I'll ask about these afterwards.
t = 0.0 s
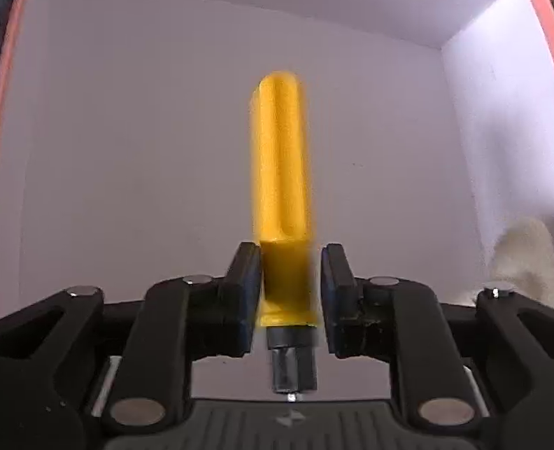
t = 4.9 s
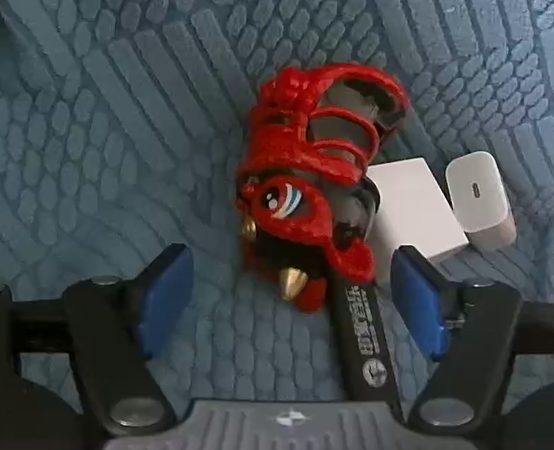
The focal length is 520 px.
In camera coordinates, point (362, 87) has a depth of 221 millimeters.
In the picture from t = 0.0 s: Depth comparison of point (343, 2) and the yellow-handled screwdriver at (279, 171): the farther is point (343, 2).
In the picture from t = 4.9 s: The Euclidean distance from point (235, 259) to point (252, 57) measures 86 millimeters.
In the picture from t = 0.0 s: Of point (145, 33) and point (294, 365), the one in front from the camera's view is point (294, 365).
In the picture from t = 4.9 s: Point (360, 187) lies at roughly 208 millimeters from the camera.
